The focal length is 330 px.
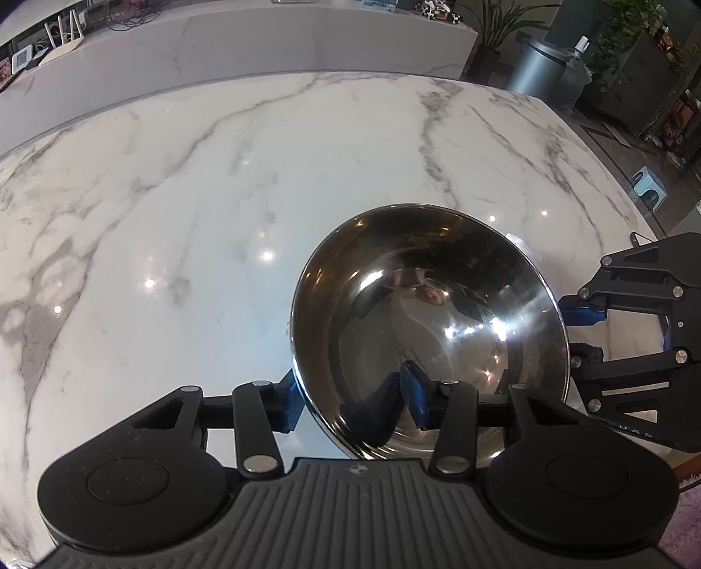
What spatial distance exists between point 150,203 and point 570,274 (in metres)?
0.371

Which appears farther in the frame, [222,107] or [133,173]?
[222,107]

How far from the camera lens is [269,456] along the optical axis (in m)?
0.064

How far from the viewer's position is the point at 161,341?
0.552 feet

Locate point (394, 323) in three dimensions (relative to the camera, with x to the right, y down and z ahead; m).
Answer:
(0.019, 0.016, 0.162)

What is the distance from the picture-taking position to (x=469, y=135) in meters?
0.339

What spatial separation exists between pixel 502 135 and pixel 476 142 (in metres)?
0.065

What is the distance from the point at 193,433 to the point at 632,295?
0.212 metres

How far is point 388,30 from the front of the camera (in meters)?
1.039

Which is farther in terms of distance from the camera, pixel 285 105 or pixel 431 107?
pixel 431 107

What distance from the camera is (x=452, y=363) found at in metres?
0.163

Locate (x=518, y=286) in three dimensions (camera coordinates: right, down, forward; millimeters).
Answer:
(84, -3, 156)

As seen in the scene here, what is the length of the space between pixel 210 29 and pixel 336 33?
1.623 ft

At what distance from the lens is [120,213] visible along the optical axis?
0.202 meters

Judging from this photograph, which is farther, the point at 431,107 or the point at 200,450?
the point at 431,107

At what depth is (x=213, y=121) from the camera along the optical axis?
0.270 metres

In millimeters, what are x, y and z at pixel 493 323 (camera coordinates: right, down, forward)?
(74, 17, 166)

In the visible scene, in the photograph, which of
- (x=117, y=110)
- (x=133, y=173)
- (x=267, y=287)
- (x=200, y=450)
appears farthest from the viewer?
(x=117, y=110)

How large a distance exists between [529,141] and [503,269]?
33.8 cm

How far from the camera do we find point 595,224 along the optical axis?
32.0 centimetres

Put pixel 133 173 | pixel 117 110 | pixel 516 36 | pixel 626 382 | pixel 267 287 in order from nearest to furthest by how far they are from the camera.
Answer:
pixel 626 382 → pixel 267 287 → pixel 133 173 → pixel 117 110 → pixel 516 36

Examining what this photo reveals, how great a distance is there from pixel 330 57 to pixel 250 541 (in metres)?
1.461

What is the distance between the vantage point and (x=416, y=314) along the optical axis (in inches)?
6.50
